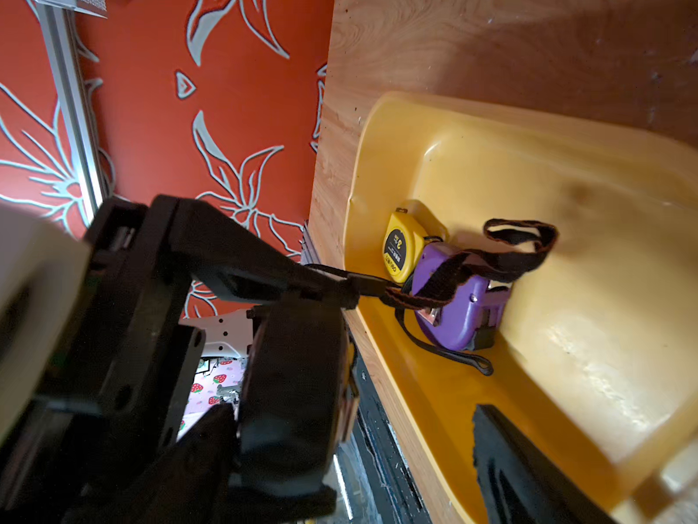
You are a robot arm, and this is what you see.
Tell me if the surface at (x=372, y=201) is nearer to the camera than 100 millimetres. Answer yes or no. No
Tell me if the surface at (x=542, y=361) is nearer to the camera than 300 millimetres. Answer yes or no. Yes
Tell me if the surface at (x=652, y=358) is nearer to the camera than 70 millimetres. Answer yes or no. No
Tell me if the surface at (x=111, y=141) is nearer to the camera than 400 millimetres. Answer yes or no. No
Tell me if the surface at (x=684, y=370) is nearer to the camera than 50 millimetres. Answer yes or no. No
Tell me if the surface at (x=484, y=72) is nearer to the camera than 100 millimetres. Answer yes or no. No
